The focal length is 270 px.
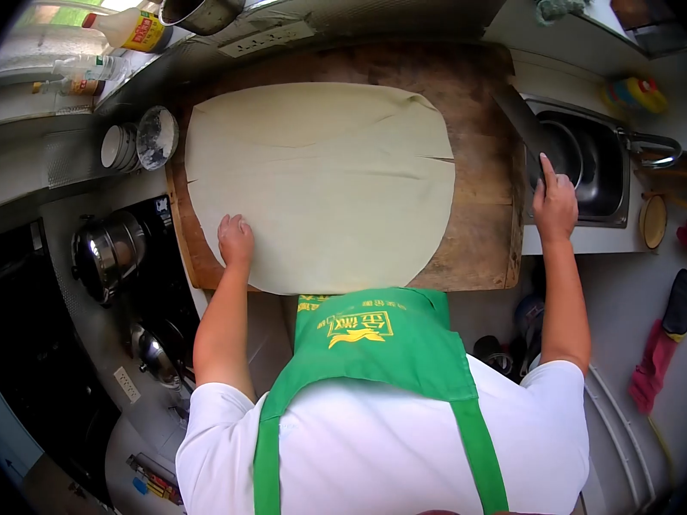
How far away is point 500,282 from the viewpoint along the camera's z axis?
0.586 m

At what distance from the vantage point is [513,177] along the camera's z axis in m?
0.492

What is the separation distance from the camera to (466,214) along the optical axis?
54.7 centimetres

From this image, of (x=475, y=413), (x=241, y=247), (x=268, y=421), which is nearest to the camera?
(x=475, y=413)

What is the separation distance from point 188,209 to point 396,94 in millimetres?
644

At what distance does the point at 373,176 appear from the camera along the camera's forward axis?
53.9 cm

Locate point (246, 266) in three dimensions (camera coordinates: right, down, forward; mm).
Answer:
(-211, 19, 547)

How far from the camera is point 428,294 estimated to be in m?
0.557

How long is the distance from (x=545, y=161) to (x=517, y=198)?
15.8cm

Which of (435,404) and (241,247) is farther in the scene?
(241,247)

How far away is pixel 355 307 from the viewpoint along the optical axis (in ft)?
1.399

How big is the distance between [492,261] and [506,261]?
3.9 cm

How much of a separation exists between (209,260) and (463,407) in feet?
2.505

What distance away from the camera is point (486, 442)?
6.43 inches

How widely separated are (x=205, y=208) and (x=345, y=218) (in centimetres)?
40.7

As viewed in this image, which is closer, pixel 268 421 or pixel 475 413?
pixel 475 413

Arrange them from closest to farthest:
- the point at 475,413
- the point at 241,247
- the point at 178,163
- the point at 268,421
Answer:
1. the point at 475,413
2. the point at 268,421
3. the point at 241,247
4. the point at 178,163

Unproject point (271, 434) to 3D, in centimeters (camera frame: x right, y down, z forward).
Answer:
(-6.8, 16.7, 20.2)

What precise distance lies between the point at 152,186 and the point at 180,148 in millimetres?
264

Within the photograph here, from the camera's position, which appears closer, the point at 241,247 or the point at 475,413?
the point at 475,413

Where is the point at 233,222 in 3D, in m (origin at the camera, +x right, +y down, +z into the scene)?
(-0.271, -0.086, 0.608)

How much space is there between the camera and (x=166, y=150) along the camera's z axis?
1.996 ft

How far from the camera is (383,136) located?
0.507 meters
